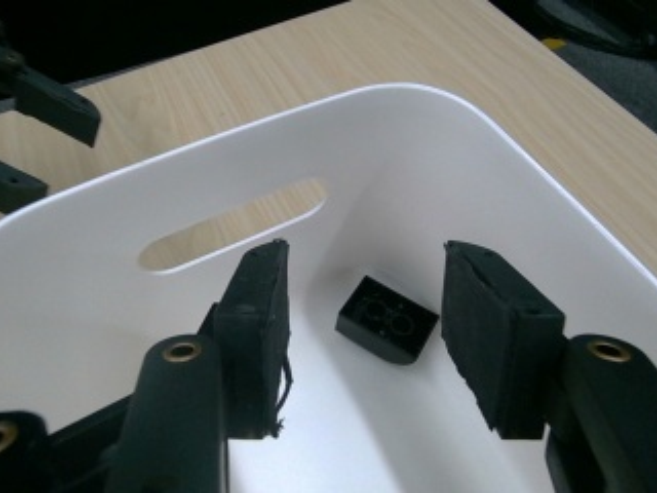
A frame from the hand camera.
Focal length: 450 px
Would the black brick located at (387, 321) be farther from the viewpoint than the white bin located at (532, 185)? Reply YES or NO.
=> YES
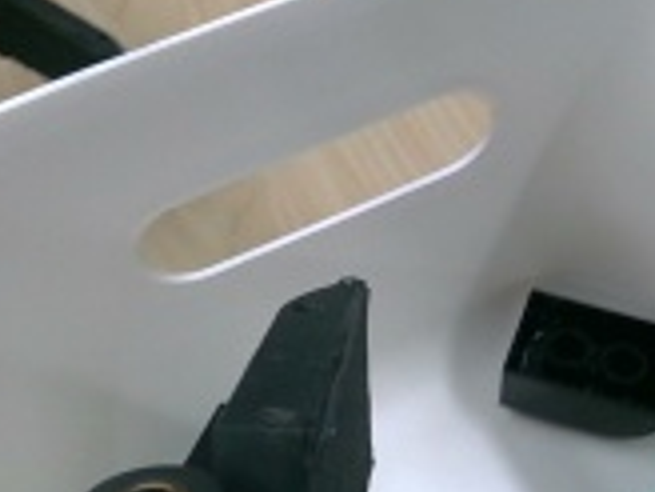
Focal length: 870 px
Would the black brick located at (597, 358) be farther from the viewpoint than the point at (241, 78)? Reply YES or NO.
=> YES
